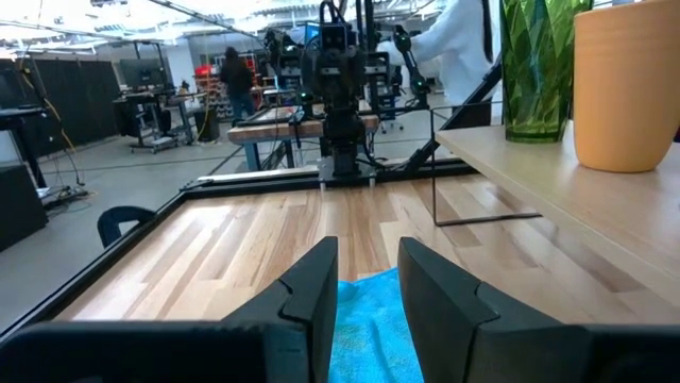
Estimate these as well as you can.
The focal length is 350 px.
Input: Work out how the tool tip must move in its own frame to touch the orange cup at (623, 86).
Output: Right by 7.7 inches, up by 1.7 inches, forward by 6.6 inches
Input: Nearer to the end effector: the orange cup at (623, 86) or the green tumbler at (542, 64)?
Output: The orange cup
